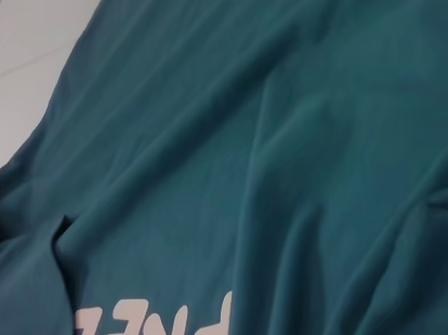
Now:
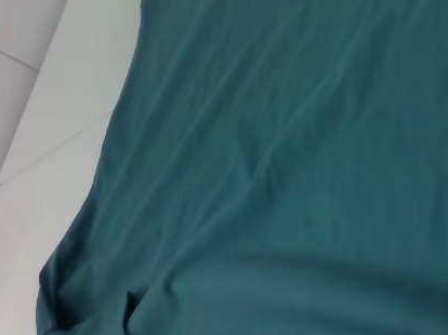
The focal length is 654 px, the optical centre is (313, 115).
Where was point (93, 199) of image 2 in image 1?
[44, 122]
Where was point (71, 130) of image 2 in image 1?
[31, 53]
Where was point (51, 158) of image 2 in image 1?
[5, 78]
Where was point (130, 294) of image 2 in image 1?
[66, 217]
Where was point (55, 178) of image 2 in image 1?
[7, 99]
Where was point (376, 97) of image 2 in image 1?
[346, 56]
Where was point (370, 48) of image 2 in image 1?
[349, 8]
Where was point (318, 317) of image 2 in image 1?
[256, 256]
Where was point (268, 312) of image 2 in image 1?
[207, 247]
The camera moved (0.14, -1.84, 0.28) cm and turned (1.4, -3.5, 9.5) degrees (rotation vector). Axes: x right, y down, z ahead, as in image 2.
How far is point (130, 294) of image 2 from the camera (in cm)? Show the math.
Match in image 1: (66, 217)
Lens distortion: small
Corrected for the turn = (66, 217) rotated by (-1.4, 3.5, -9.5) degrees = (130, 267)
Parallax in y = 267 - 294 = -27 px
Pixels from centre = 267 - 115 = 152 px
Depth = (focal length · move down - pixels from centre · move ahead) / parallax = (654 · (-1.84) - 152 · 0.28) / (-27) = (-1203.36 - 42.56) / (-27) = -1245.92 / (-27) = 46.1 cm
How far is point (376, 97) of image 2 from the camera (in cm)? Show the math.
Match in image 1: (346, 56)
Lens distortion: small
Corrected for the turn = (346, 56) rotated by (-1.4, 3.5, -9.5) degrees = (377, 64)
Parallax in y = 64 - 97 = -33 px
Pixels from centre = 64 - 115 = -51 px
Depth = (focal length · move down - pixels from centre · move ahead) / parallax = (654 · (-1.84) - (-51) · 0.28) / (-33) = (-1203.36 - (-14.28)) / (-33) = -1189.08 / (-33) = 36.0 cm
